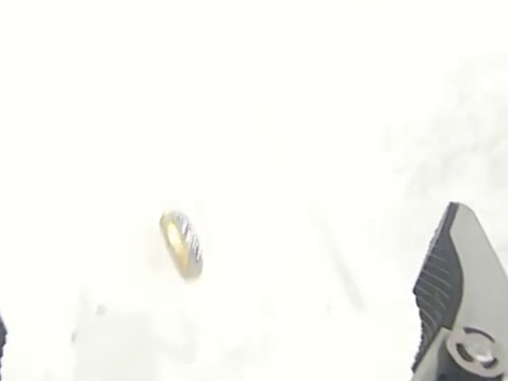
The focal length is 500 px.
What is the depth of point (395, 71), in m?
0.39
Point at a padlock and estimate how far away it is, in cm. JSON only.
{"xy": [181, 241], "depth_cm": 30.8}
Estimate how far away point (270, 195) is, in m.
0.35
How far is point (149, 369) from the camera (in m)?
0.31
